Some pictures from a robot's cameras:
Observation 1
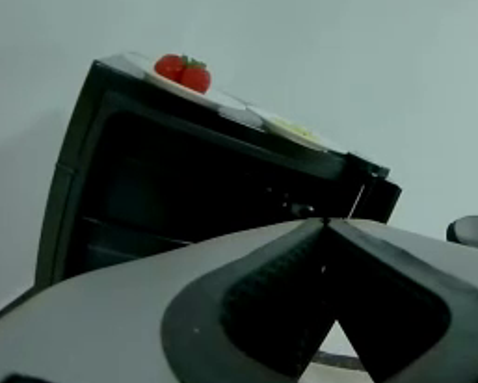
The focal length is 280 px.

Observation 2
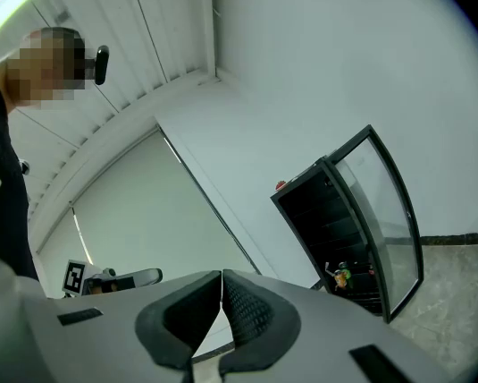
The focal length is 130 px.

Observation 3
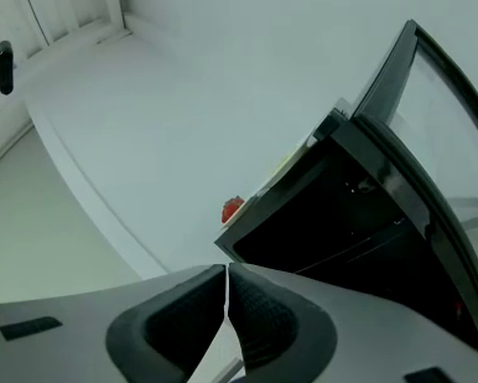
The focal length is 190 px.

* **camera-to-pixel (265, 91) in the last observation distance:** 90.8 centimetres
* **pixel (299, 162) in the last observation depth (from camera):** 25.4 centimetres
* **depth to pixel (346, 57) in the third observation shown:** 56.4 centimetres
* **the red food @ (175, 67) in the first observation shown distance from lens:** 28.2 centimetres
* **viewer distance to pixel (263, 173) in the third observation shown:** 94.4 centimetres
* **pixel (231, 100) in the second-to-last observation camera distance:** 147.5 centimetres
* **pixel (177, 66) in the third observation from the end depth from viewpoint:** 28.4 centimetres
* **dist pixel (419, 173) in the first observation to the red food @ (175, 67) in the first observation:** 105.3 centimetres
